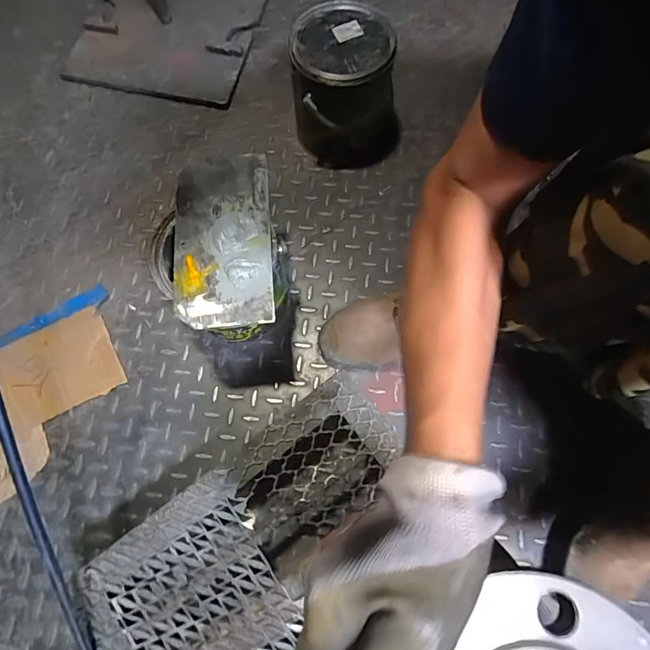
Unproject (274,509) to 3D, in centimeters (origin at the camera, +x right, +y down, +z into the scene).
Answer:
(-7.0, 25.5, 55.0)

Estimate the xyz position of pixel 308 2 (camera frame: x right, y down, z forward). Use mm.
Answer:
(-35, -680, 879)

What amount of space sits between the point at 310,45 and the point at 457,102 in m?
0.307

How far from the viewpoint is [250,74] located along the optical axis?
2.611ft

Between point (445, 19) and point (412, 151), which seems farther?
point (445, 19)

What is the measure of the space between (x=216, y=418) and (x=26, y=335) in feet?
1.092

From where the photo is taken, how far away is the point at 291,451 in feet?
1.600

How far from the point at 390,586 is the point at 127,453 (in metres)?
0.524

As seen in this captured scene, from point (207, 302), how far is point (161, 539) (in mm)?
277

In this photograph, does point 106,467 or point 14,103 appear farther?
point 14,103

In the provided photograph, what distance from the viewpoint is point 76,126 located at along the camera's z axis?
76.2 centimetres

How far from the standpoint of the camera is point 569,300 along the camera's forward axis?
9.86 inches

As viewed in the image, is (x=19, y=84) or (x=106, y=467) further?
(x=19, y=84)

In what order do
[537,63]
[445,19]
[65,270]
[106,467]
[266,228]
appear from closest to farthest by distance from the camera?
[537,63], [266,228], [106,467], [65,270], [445,19]

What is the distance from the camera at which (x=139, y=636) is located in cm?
42.4

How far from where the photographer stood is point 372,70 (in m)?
0.589

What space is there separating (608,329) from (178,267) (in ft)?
1.429

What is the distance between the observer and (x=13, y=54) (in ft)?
2.613

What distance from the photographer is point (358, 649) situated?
0.166 meters

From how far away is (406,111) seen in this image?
76.2 cm

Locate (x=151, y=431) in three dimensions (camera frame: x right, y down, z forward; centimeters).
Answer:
(-25.6, 15.8, 58.9)

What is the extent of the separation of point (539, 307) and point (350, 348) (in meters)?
0.332

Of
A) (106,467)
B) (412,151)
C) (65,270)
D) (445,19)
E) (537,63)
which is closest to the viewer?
(537,63)
